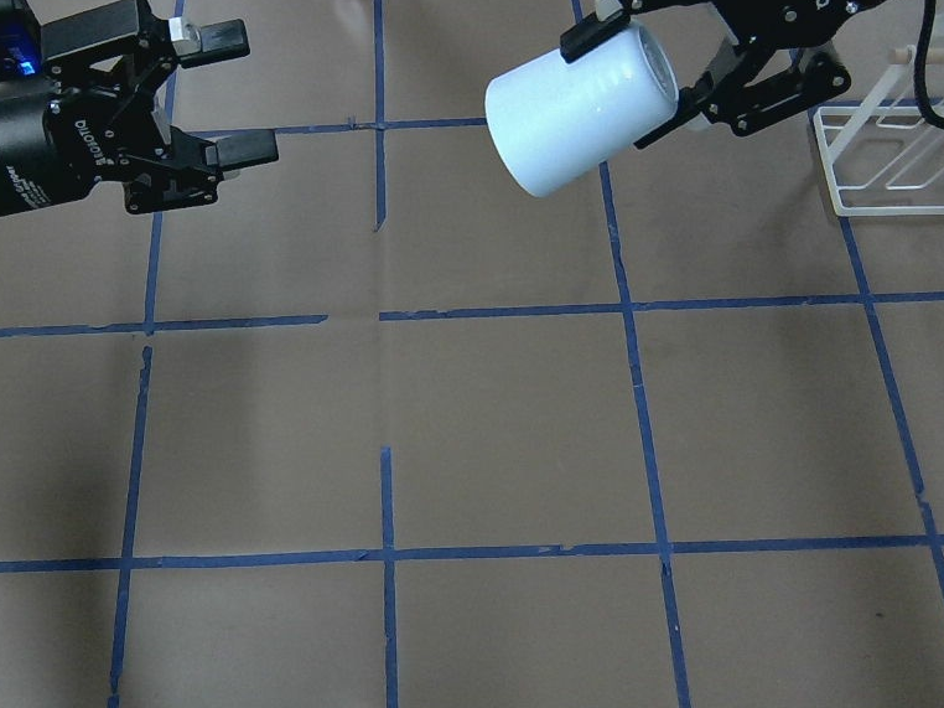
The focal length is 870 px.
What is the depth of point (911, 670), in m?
0.72
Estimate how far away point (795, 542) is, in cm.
77.1
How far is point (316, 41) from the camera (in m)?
1.04
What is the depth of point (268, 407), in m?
0.85
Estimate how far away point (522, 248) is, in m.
0.91
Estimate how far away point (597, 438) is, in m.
0.82
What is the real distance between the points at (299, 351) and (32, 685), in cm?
38.3
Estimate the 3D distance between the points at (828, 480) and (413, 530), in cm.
38.3
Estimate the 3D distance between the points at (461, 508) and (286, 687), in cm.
21.8
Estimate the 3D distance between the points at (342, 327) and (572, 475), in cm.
26.7
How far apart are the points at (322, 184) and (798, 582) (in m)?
0.60
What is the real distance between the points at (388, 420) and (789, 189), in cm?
49.6
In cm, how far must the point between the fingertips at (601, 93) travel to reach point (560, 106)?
3.9
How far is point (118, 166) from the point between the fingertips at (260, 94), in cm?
9.4
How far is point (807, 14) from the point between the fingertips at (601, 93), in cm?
10.3
